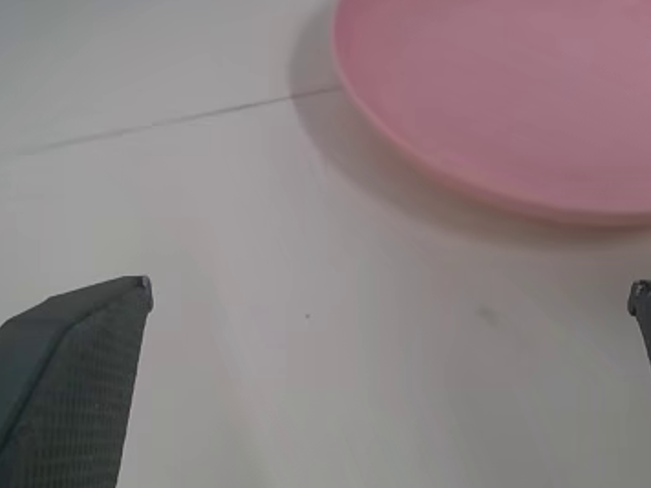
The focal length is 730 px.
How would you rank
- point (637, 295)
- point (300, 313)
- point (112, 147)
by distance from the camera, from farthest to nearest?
point (112, 147) > point (300, 313) > point (637, 295)

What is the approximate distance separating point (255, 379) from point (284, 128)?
0.116 meters

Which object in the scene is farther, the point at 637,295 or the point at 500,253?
the point at 500,253

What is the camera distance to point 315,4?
0.354 meters

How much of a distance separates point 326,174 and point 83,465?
0.708ft

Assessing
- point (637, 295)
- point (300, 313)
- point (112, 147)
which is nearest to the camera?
point (637, 295)

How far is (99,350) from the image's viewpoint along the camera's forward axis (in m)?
0.085

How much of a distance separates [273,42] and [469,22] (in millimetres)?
91

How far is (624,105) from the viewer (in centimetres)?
29.8

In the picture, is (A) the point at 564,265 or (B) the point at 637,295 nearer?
(B) the point at 637,295

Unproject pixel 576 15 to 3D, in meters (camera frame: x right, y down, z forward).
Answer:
(0.118, -0.107, 0.336)

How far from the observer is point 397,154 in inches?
11.46

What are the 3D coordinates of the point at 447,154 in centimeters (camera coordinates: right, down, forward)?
(4.7, -3.5, 27.8)

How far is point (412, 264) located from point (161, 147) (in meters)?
0.113

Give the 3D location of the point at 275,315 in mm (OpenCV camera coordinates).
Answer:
(-17, 24, 244)

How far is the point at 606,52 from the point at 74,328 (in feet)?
0.990

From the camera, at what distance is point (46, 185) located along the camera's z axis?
0.282 m

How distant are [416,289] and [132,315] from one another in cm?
16.4

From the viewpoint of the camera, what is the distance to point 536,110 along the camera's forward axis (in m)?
0.297

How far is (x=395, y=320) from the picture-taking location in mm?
244

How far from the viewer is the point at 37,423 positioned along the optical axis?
0.067 meters

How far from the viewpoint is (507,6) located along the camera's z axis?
340mm
